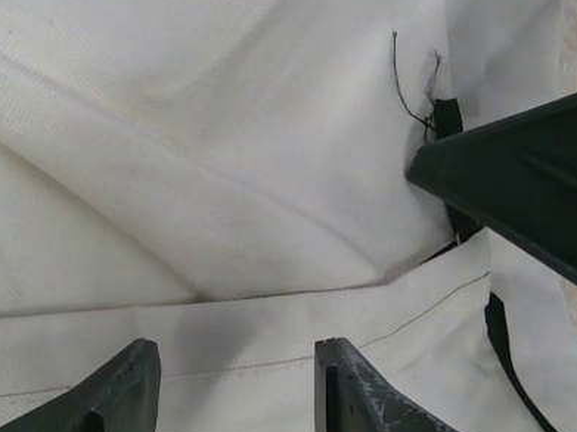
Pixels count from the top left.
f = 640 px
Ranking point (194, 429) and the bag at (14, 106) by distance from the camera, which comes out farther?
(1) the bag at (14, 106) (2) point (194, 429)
2
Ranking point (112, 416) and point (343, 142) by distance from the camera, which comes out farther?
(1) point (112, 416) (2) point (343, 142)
2
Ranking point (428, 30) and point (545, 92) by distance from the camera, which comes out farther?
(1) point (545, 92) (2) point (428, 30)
1
